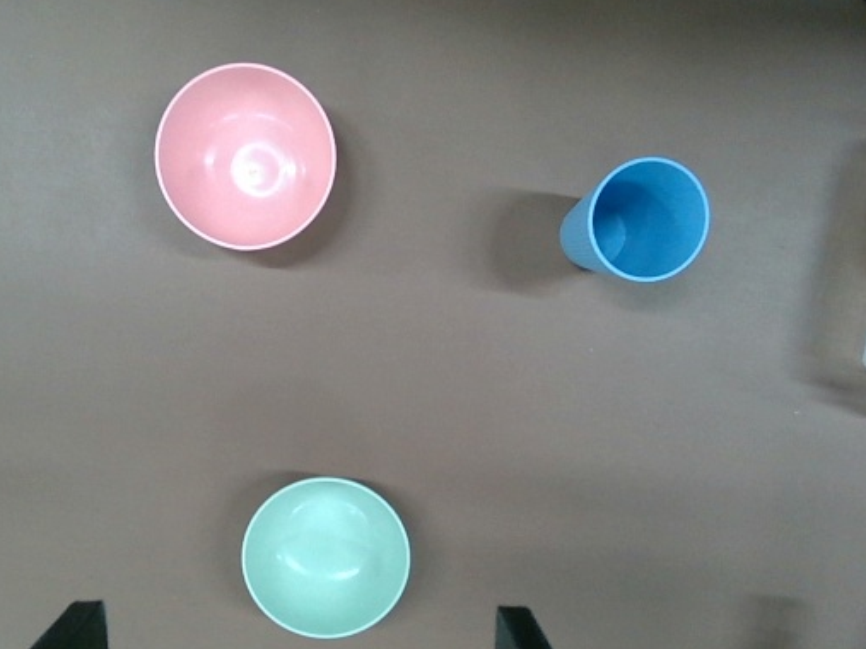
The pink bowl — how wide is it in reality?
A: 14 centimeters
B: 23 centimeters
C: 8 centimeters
A
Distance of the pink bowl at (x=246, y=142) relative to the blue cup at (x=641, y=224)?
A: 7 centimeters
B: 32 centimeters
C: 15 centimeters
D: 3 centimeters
B
